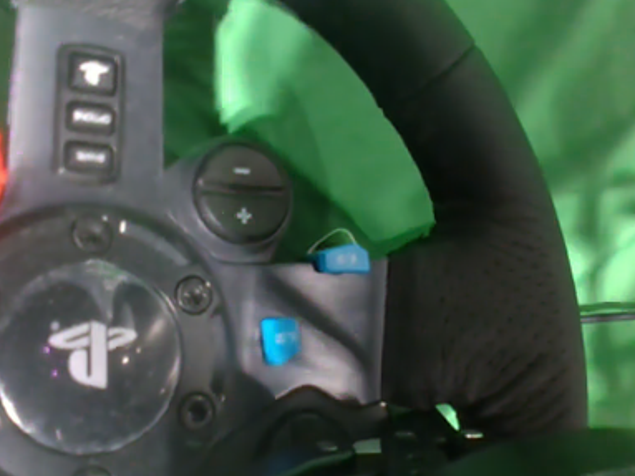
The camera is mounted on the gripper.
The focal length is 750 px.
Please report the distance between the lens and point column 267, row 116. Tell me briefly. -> Point column 267, row 116 is at a depth of 0.307 meters.
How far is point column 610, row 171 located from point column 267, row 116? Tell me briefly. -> The straight-line distance between point column 610, row 171 and point column 267, row 116 is 0.144 meters.
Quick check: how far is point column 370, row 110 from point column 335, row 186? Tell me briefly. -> The real-world distance between point column 370, row 110 and point column 335, row 186 is approximately 0.035 meters.
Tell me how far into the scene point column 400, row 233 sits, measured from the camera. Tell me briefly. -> In camera coordinates, point column 400, row 233 has a depth of 0.328 meters.
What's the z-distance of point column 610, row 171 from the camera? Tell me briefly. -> Point column 610, row 171 appears at a camera distance of 0.319 meters.
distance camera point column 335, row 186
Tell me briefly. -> Seen from the camera, point column 335, row 186 lies at a depth of 0.320 meters.
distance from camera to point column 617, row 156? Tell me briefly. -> From where the picture was taken, point column 617, row 156 is about 0.316 meters away.
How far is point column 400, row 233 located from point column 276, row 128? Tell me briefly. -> Point column 400, row 233 and point column 276, row 128 are 0.071 meters apart.
